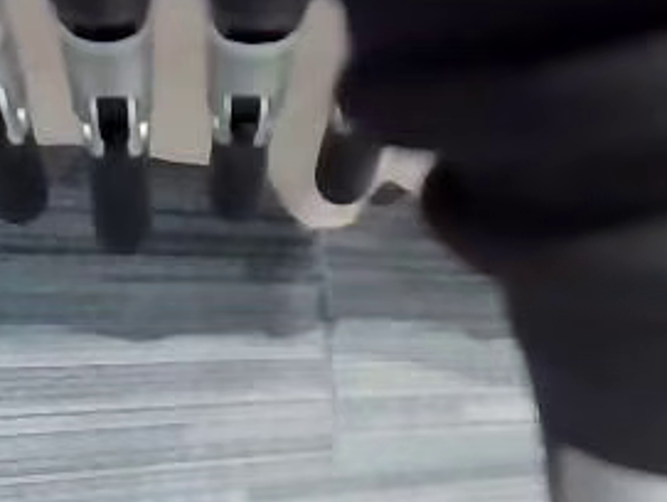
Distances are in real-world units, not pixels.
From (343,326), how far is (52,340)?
0.840 ft

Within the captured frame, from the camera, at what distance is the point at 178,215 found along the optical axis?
609 mm

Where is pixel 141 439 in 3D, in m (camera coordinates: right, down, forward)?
(-0.144, 0.142, 0.538)

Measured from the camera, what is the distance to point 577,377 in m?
0.067

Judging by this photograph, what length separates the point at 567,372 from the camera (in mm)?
68

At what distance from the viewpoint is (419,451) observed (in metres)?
0.670

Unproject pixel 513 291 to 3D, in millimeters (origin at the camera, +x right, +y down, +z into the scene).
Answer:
(15, 4, 68)

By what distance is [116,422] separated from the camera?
0.532 metres

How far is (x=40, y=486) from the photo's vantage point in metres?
0.488

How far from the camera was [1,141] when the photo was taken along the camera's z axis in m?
0.135

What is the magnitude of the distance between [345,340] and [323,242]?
0.090 metres

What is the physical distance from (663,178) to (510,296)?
0.016 meters

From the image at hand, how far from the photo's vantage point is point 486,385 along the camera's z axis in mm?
728

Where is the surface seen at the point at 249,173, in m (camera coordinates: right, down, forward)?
(-0.019, -0.018, 0.172)

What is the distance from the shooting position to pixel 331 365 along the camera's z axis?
645 mm

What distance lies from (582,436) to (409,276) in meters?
0.649

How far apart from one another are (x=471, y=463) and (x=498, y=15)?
67.9 centimetres
